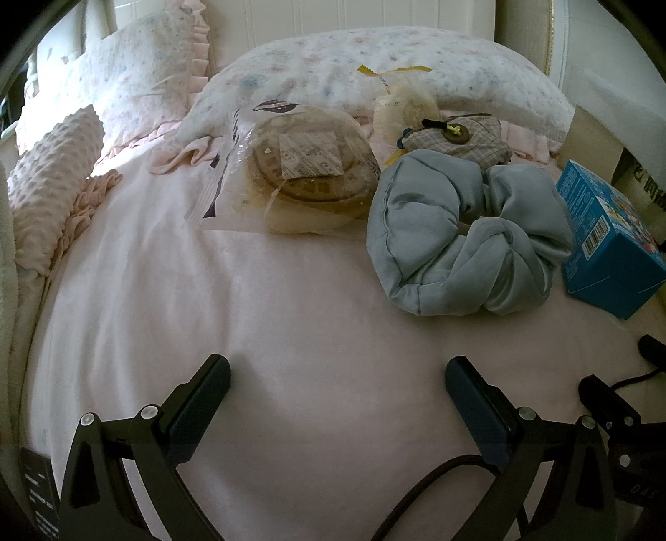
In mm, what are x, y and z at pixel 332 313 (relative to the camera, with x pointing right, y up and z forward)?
(0, -20, 114)

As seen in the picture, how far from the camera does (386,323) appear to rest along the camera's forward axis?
0.11 metres

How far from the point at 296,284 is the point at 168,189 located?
16.7 centimetres

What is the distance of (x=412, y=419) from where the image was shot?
8.2 centimetres

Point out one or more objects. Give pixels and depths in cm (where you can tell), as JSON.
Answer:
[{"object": "small tied bag", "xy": [404, 108]}, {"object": "blue carton", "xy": [609, 250]}, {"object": "round cake", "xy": [304, 175]}, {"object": "pink bedsheet", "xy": [258, 317], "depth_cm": 11.3}, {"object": "checked fabric pouch", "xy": [458, 137]}, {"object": "light blue scrunchie", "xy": [467, 237]}]

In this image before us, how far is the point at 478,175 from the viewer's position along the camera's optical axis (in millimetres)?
105

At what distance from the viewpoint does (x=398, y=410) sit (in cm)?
8.5

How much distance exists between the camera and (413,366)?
0.10m

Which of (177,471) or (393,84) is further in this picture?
(393,84)

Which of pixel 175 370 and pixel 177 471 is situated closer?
pixel 177 471

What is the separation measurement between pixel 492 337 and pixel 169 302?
16.5cm

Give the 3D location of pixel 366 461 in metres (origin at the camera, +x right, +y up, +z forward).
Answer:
(0.012, -0.069, 0.072)

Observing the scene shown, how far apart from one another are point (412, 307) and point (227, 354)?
0.267ft

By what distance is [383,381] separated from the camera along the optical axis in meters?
0.09

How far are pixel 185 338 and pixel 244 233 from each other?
2.88 inches

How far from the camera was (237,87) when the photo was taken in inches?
8.29

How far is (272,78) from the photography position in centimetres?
21.4

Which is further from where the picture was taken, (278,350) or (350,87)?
(350,87)
